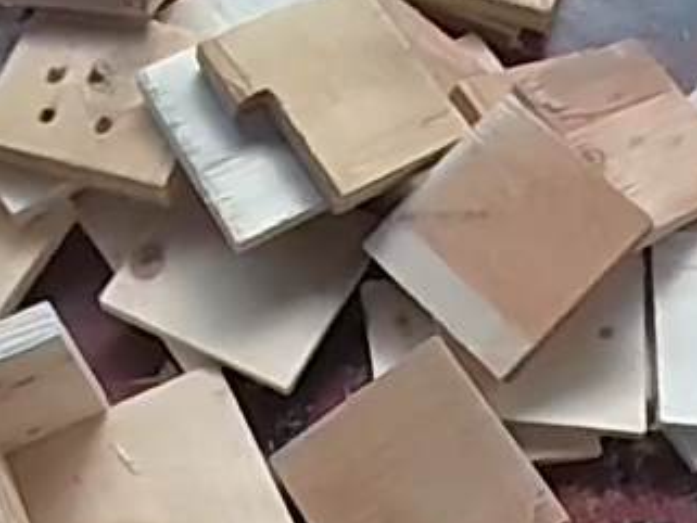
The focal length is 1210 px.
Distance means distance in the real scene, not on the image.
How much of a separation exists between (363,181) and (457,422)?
106 millimetres

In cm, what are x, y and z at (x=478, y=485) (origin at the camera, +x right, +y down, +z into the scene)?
(5.0, 8.6, 46.3)

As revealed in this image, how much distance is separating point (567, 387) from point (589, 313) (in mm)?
34

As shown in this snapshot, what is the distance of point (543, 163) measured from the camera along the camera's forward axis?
49.2 centimetres

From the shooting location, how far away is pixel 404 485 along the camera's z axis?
18.48 inches

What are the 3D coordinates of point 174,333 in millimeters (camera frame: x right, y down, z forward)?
(-73, 30, 513)

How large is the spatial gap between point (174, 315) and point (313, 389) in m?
0.067

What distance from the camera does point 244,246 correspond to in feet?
1.645

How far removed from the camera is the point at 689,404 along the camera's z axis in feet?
1.625

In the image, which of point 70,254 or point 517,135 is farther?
point 70,254

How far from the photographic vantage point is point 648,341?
50.8 cm

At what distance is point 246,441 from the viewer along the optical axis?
19.65 inches

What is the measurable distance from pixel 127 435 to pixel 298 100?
0.154 m

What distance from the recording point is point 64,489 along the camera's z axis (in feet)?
1.617

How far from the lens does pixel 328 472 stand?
0.481 m

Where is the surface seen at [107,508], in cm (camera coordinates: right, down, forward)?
(-9.5, 9.8, 48.6)

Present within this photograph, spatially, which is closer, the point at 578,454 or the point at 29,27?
the point at 578,454

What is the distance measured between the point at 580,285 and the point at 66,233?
0.232 metres

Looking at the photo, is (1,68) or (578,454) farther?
(1,68)

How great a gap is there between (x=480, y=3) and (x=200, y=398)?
229mm

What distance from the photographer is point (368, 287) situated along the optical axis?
1.739 feet
